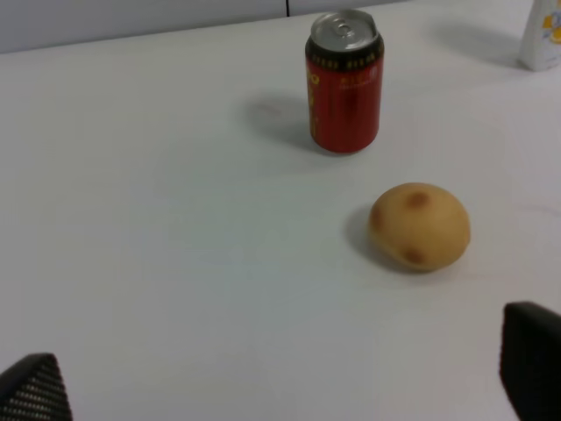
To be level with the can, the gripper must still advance 33.0 cm.
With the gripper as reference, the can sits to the right.
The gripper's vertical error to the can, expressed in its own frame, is 0.4 cm up.
